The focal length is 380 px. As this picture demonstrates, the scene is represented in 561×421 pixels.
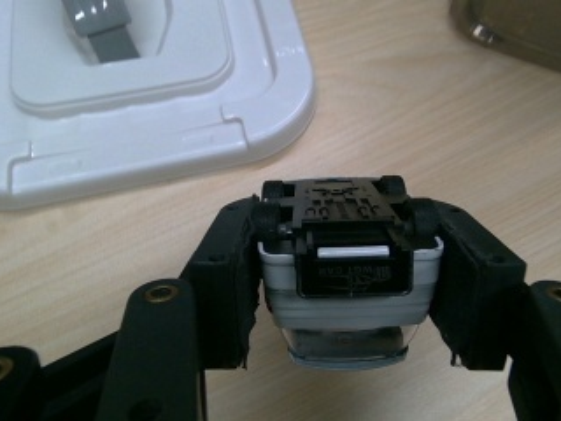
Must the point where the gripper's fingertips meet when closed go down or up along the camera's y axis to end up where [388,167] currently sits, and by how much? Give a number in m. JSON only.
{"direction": "up", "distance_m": 0.027}

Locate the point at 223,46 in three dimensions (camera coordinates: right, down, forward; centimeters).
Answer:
(-2.7, -7.8, 18.4)

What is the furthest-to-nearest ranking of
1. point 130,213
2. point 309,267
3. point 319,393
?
point 130,213, point 319,393, point 309,267

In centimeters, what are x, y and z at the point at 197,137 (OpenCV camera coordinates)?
(-3.5, -3.1, 16.4)

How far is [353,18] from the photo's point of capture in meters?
0.208

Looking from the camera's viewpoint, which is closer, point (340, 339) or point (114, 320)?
point (340, 339)

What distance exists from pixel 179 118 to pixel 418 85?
0.118m

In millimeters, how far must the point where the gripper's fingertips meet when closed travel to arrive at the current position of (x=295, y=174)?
61

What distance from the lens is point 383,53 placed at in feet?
0.648

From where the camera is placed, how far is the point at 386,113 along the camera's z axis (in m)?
0.182

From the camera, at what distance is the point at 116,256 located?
0.153 metres

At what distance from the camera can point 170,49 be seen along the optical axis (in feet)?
0.600

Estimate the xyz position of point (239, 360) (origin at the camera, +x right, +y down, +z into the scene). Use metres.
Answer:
(-0.008, 0.031, 0.079)

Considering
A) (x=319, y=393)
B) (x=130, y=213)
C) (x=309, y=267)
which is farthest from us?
(x=130, y=213)

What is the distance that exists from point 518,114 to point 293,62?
114 millimetres

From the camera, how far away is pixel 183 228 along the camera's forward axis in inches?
6.20

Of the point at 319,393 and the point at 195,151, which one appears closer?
the point at 319,393

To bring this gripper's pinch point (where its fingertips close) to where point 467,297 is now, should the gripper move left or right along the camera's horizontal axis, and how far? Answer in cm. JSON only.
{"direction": "right", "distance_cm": 1.9}

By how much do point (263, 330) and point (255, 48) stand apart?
0.133m

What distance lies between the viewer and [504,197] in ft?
0.532

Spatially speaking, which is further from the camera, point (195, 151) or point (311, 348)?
point (195, 151)

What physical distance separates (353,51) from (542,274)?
0.457 ft

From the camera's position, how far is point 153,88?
0.575ft

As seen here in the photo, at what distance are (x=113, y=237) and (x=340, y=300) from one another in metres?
0.107

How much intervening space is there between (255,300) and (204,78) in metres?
0.122

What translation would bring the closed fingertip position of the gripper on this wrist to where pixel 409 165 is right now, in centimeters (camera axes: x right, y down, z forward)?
(4.1, -2.8, 5.7)

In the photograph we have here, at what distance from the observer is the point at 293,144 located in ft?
0.573
